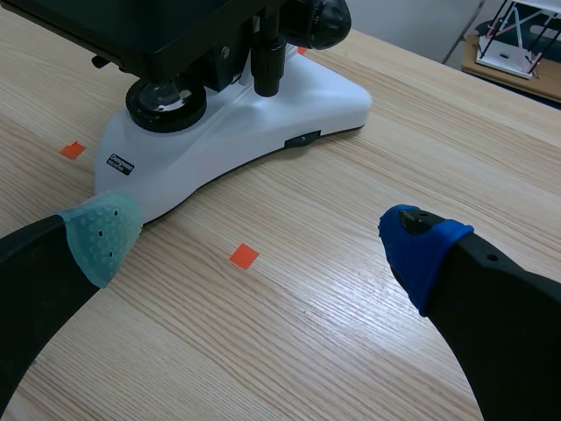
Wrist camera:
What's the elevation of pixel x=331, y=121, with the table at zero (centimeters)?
2.9 centimeters
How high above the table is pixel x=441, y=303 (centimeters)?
19.6 centimeters
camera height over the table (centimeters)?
28.4 centimeters
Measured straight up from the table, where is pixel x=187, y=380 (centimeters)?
0.0 centimeters
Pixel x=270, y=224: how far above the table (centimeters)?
0.0 centimeters
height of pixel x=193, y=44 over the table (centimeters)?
17.8 centimeters
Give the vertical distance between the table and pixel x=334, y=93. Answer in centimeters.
5.0 centimeters
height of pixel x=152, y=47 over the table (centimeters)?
18.7 centimeters
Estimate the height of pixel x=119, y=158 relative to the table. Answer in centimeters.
5.8 centimeters
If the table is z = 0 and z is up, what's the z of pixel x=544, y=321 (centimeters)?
22.5 centimeters
